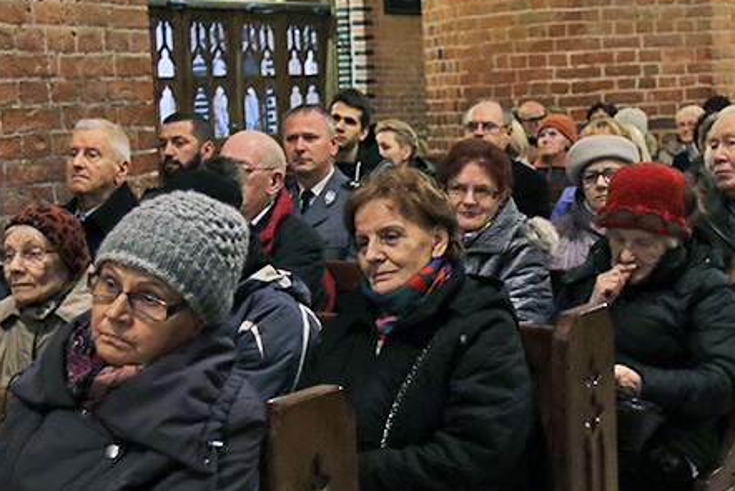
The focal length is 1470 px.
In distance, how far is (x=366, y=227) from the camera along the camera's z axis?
10.7ft

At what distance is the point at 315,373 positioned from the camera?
3.40 meters

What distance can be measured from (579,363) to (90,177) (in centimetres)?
238

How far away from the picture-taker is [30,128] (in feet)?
17.2

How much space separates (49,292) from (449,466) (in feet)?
4.41

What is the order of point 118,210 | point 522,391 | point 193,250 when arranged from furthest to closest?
1. point 118,210
2. point 522,391
3. point 193,250

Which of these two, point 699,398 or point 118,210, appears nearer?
point 699,398

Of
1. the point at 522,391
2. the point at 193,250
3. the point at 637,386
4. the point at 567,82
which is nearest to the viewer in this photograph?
the point at 193,250

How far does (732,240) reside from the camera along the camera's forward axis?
16.1 ft

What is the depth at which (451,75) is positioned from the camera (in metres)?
9.37

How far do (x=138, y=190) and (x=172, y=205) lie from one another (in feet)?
10.1

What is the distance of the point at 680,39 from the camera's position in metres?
8.80

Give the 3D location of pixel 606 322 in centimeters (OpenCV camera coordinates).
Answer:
(55, 18, 337)

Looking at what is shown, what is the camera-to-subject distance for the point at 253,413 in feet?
8.04

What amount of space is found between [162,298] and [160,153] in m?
3.60

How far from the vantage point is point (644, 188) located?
3885 mm

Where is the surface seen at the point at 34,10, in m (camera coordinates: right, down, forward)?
(-1.17, -0.82, 5.23)

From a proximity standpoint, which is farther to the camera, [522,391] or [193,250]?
[522,391]

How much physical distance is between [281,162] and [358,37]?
1235 centimetres

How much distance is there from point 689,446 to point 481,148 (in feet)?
4.13

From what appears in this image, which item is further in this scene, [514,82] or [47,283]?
[514,82]

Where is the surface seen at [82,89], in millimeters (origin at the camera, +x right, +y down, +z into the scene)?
(-1039, -571, 5428)

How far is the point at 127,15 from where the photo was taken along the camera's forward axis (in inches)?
222
